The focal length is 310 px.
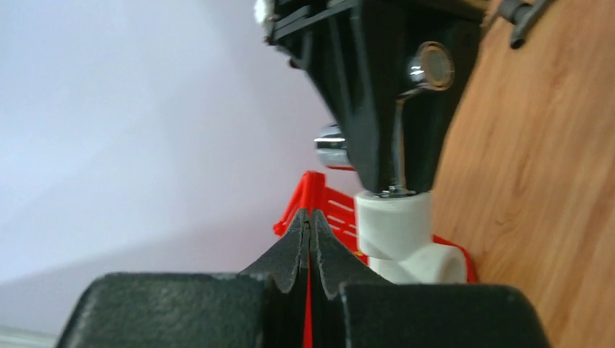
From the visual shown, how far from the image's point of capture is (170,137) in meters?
0.664

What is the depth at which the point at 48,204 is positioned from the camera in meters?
0.655

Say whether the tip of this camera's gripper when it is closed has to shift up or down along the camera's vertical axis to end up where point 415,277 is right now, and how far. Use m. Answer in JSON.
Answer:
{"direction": "down", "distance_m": 0.028}

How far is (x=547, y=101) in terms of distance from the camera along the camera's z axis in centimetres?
36.1

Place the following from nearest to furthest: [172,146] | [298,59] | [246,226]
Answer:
[298,59], [172,146], [246,226]

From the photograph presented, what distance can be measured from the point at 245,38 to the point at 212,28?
69 mm

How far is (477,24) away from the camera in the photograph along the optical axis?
14.3 cm

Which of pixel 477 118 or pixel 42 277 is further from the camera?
pixel 42 277

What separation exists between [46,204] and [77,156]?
0.122 m

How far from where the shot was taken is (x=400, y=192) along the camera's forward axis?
14.5 centimetres

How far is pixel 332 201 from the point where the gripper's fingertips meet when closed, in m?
0.204

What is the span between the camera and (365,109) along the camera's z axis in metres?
0.138

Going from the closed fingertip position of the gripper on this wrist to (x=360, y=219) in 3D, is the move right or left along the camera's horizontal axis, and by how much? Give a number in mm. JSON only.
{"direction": "right", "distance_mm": 24}

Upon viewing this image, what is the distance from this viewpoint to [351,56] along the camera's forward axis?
0.465 ft

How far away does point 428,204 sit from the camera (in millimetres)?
149

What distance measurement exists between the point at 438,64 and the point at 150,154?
0.664 m

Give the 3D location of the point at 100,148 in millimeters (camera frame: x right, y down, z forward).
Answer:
(-445, -59, 650)

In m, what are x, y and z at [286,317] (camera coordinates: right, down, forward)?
(-0.004, 0.022, 0.049)

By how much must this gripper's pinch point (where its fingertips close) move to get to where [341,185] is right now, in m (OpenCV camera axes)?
(0.066, 0.002, 0.577)

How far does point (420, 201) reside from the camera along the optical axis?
14.6 centimetres

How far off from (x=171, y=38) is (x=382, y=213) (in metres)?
0.658

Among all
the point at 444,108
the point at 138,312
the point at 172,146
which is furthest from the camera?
the point at 172,146

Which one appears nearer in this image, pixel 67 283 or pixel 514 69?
pixel 514 69

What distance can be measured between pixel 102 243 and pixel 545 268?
790 mm

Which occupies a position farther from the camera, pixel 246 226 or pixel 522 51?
pixel 246 226

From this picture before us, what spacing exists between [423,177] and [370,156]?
0.030 meters

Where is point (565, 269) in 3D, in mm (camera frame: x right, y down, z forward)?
(235, 86, 289)
